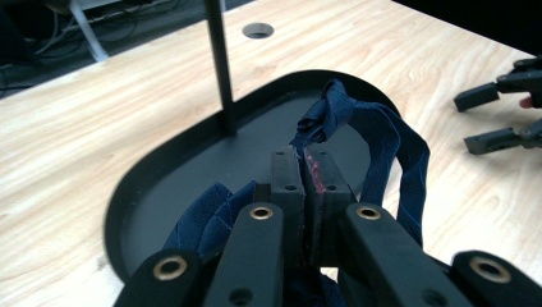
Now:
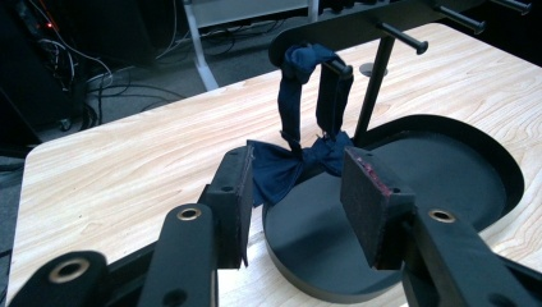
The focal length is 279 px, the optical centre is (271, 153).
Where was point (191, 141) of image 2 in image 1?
[26, 146]
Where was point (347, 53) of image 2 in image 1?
[230, 14]
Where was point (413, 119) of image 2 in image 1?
[295, 78]
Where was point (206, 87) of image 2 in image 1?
hidden
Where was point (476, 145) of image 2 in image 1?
[361, 96]
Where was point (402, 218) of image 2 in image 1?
on the gripper
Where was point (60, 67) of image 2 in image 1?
out of view
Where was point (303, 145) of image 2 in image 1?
[175, 127]
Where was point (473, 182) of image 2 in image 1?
[361, 137]
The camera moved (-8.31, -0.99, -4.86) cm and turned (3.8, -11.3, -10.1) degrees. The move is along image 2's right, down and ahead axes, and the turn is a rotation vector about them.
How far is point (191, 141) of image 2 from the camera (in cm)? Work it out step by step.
Match in image 1: (26, 146)
Lens distortion: small
Without the rotation = (26, 146) rotated by (-3.8, 11.3, 10.1) degrees = (113, 132)
Disparity in x = 113 - 191 = -78 px
Pixels from centre = 113 - 271 = -158 px
Depth = (focal length * move right - pixels from centre * move ahead) / disparity = (279 * (-8.31) - (-158) * (-4.86)) / (-78) = (-2318.49 - 767.88) / (-78) = -3086.37 / (-78) = 39.6 cm
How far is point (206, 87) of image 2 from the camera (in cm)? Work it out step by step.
Match in image 1: hidden, so can't triangulate
Depth by eye: about 151.9 cm
